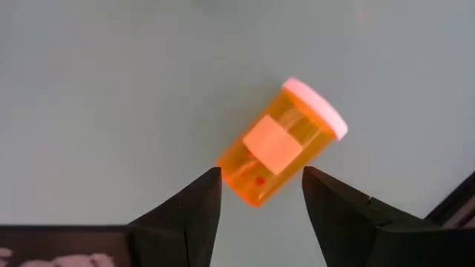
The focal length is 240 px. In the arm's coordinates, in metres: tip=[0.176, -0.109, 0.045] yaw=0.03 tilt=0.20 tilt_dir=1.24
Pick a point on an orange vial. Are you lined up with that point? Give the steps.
Orange vial: at (286, 141)
Spot straight below the gripper: (255, 165)
Offset right in the picture ≈ 0.015 m
Offset up in the picture ≈ 0.013 m
Picture right, in the arm's axes = (cos(yaw), sin(yaw)) = (cos(0.03), sin(0.03)) = (1.000, 0.030)
Picture up, in the arm's axes = (-sin(yaw), cos(yaw)) = (-0.030, 1.000)
Move = offset right * picture right + offset up * picture up = 0.015 * (1.000, 0.030) + 0.013 * (-0.030, 1.000) = (0.015, 0.013) m
Target = tip + move = (0.176, -0.109) + (0.015, 0.013) = (0.191, -0.096) m
Length of the move = sqrt(0.015^2 + 0.013^2) = 0.01985 m
Lined up (within 0.02 m)? 0.01985 < 0.02, so yes
